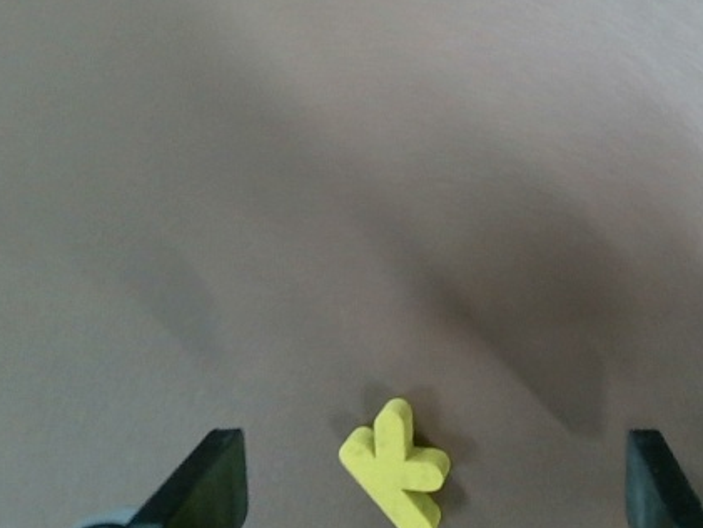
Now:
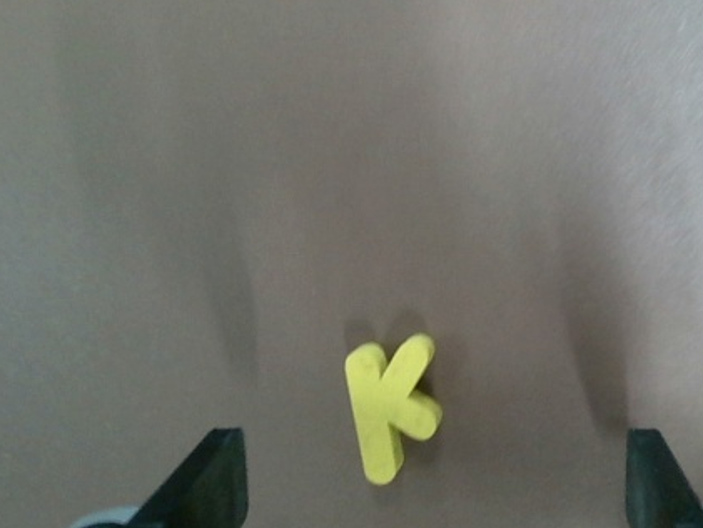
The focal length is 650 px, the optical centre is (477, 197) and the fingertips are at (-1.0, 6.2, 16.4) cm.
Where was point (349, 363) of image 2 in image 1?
[343, 455]
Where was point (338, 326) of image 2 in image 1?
[323, 427]
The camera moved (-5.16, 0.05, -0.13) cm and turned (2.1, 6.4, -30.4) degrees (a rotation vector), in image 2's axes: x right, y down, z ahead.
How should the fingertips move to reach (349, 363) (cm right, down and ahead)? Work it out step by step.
In image 1: (343, 455)
Lens distortion: small
Corrected for the turn = (343, 455) rotated by (-2.1, -6.4, 30.4) degrees = (140, 364)
Parallax in x = 140 − 349 = -209 px
Pixels from centre = 140 − 477 = -337 px
Depth = (focal length × move right − pixels from centre × move ahead) ÷ parallax = (650 × (-5.16) − (-337) × (-0.13)) ÷ (-209) = (-3354 − 43.81) ÷ (-209) = -3397.81 ÷ (-209) = 16.3 cm
Right of the camera = (x − centre x) × depth ÷ focal length = (349 − 477) × 16.3 ÷ 650 = -3.2 cm
Down from the camera = (y − centre y) × depth ÷ focal length = (363 − 197) × 16.3 ÷ 650 = 4.2 cm
From the fingertips = (right, down, depth) − fingertips = (-3.2, 4.2, 16.3) − (-1.0, 6.2, 16.4) = (-2.2, -2.0, -0.1) cm
Between the fingers? no
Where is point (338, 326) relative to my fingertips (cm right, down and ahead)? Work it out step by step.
In image 1: (323, 427)
Lens distortion: small
Corrected for the turn = (323, 427) rotated by (-2.1, -6.4, 30.4) degrees = (136, 328)
Parallax in x = 136 − 338 = -202 px
Pixels from centre = 136 − 477 = -341 px
Depth = (focal length × move right − pixels from centre × move ahead) ÷ parallax = (650 × (-5.16) − (-341) × (-0.13)) ÷ (-202) = (-3354 − 44.33) ÷ (-202) = -3398.33 ÷ (-202) = 16.8 cm
Right of the camera = (x − centre x) × depth ÷ focal length = (338 − 477) × 16.8 ÷ 650 = -3.6 cm
Down from the camera = (y − centre y) × depth ÷ focal length = (326 − 197) × 16.8 ÷ 650 = 3.3 cm
From the fingertips = (right, down, depth) − fingertips = (-3.6, 3.3, 16.8) − (-1.0, 6.2, 16.4) = (-2.6, -2.9, 0.4) cm
Between the fingers? no
